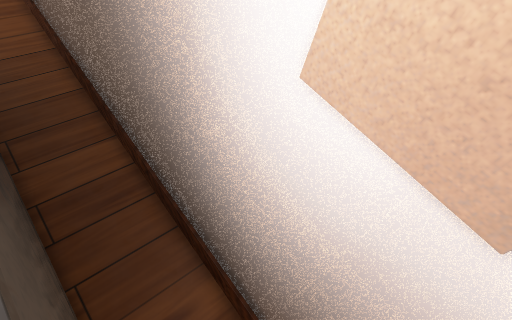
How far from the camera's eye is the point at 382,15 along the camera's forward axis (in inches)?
7.95

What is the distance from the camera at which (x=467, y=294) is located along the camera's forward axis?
0.869 feet

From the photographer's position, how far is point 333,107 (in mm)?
266

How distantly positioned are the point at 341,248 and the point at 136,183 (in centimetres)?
73.7

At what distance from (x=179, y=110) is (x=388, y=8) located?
0.447 metres

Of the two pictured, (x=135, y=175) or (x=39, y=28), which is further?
(x=39, y=28)

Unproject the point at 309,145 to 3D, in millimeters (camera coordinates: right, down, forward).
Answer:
(58, -16, 341)

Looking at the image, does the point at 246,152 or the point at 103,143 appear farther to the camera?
the point at 103,143

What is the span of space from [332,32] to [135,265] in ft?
2.533

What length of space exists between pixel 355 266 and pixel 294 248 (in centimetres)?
11.3

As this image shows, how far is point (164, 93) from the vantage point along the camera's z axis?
0.606m

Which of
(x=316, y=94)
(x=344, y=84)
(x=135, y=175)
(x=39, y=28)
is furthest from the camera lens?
(x=39, y=28)

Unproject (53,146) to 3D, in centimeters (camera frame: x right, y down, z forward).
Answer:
(-62.3, -4.2, 97.2)

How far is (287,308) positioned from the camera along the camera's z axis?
22.91 inches

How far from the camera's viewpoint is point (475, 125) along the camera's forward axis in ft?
0.613

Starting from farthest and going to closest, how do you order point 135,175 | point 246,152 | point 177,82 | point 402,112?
point 135,175
point 177,82
point 246,152
point 402,112

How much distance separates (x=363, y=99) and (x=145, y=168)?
2.552 ft

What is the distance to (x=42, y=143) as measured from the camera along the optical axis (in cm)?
97.1

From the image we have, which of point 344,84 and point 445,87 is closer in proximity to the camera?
point 445,87

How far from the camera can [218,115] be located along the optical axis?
47.4 cm

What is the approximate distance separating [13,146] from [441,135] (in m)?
1.126

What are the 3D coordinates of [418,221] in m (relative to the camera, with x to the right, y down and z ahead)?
(0.140, 0.053, 0.272)

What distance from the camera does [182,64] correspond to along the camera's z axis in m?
0.495
